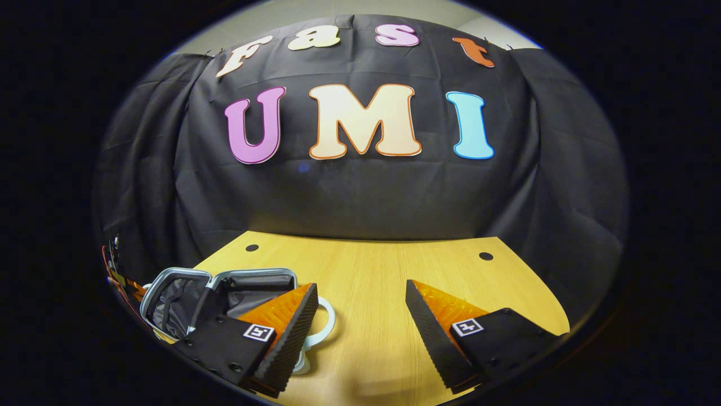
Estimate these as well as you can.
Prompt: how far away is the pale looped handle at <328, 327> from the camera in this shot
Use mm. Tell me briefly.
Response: 255 millimeters.

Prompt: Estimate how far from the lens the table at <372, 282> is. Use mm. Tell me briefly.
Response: About 456 millimeters from the camera.

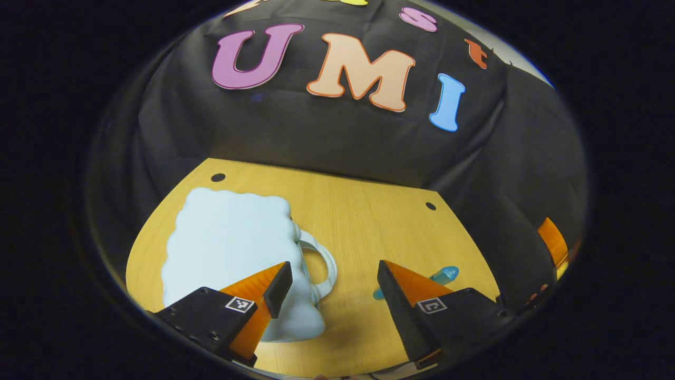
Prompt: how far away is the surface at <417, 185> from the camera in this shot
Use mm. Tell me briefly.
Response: 715 millimeters.

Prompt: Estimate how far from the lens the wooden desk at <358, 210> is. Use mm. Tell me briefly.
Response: About 513 millimeters from the camera.

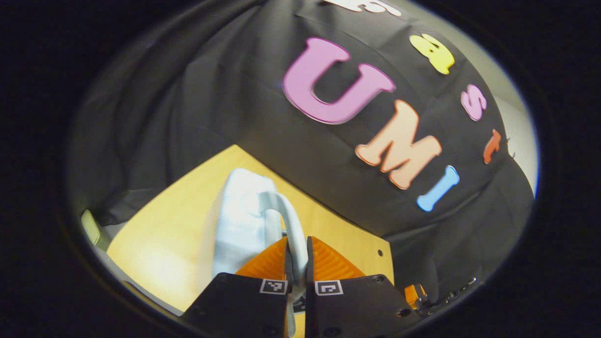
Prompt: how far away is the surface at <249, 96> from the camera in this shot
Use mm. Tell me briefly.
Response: 507 millimeters.

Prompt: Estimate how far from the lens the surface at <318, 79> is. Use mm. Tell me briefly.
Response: About 431 millimeters from the camera.

